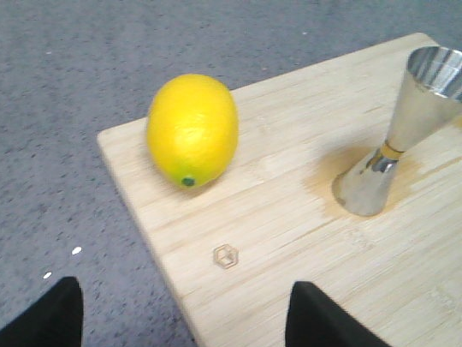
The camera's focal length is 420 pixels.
Do we move right or left to line up with the jigger?
right

What is the projected distance from the fingertips to the jigger along the approach direction, in inches?
5.2

is it lined up with the lemon within 0.4 inches or not
Answer yes or no.
No

